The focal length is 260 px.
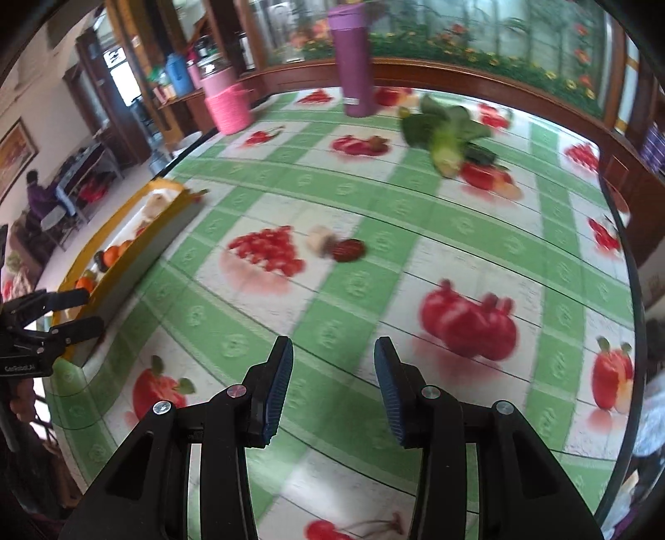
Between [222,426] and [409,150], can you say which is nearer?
[222,426]

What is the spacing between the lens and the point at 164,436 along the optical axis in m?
0.051

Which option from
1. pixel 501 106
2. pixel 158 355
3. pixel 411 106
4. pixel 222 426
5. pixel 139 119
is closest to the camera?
pixel 222 426

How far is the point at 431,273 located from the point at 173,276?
10.69 inches

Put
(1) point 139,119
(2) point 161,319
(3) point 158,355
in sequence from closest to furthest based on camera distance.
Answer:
(3) point 158,355 < (2) point 161,319 < (1) point 139,119

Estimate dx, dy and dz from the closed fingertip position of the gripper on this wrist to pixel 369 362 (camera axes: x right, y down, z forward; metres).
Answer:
(0.027, 0.025, 0.046)

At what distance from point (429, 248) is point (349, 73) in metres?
0.339

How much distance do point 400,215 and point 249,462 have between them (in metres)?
0.257

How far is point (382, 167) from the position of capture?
0.295 meters

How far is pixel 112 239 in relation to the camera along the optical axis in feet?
1.093

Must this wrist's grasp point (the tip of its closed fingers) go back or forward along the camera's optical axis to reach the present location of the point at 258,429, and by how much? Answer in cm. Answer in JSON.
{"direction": "back", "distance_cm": 6.4}

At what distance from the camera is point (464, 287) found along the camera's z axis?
0.194m

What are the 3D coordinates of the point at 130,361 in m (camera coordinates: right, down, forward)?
(-0.213, 0.090, 0.201)

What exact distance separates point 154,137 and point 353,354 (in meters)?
4.918

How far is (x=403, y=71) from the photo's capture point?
0.806 meters

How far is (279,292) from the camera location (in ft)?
0.720

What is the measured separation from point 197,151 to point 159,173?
0.094 meters

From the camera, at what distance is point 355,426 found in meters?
0.152

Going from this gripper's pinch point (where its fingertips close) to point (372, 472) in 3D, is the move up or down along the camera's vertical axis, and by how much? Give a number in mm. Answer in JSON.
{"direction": "down", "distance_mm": 93}

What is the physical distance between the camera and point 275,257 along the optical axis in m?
0.241

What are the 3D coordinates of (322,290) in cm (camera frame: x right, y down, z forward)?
(-0.7, 1.1, 21.4)

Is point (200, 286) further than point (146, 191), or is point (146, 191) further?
point (146, 191)

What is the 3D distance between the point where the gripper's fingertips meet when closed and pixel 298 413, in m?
0.073

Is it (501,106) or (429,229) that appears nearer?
(429,229)

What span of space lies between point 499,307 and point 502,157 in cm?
25.7

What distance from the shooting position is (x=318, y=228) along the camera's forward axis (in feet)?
0.828

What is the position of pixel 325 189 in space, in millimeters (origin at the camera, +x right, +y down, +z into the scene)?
(-5, -102, 285)
